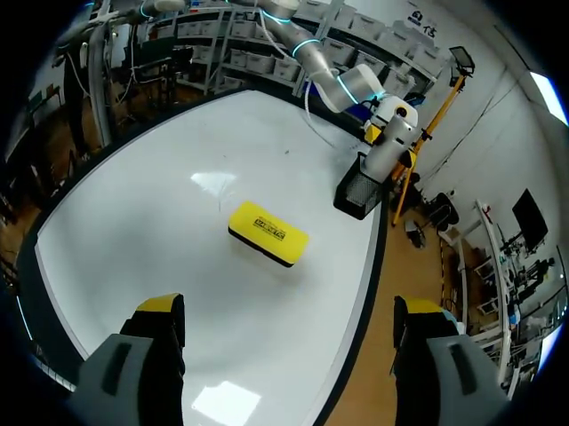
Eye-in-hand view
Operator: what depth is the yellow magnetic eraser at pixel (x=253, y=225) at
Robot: The yellow magnetic eraser at pixel (x=253, y=225) sits 25.3 centimeters from the camera.
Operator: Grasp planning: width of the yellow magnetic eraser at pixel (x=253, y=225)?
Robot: A gripper closing on the yellow magnetic eraser at pixel (x=253, y=225) needs an opening of about 5.4 centimeters.
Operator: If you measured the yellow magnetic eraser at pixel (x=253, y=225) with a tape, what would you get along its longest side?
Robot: Physically, the yellow magnetic eraser at pixel (x=253, y=225) is about 11.0 centimeters in length.
